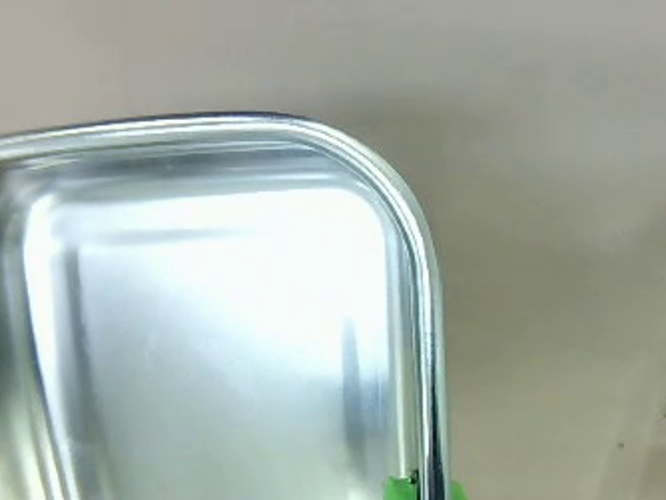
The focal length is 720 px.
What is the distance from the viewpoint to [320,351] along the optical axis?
273mm

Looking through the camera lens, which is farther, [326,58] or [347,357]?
[326,58]

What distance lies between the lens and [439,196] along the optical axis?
305mm

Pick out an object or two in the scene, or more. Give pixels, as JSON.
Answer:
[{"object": "empty pan", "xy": [148, 385]}]

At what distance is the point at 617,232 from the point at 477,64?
93 millimetres

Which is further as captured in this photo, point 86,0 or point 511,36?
point 86,0

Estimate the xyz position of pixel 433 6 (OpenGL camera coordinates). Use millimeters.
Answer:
(42, 104, -295)

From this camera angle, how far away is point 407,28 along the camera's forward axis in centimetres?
29.8

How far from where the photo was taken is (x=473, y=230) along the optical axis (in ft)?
0.999

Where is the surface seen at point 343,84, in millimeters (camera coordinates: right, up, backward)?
(4, 71, -306)

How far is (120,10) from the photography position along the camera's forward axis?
318 millimetres

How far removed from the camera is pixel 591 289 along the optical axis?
0.299m

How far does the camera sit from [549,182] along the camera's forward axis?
297 millimetres

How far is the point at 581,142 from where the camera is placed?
0.958 feet

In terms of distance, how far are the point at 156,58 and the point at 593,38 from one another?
0.193m

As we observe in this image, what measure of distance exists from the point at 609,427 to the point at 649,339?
4.5cm

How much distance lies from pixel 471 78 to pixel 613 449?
17.9 cm
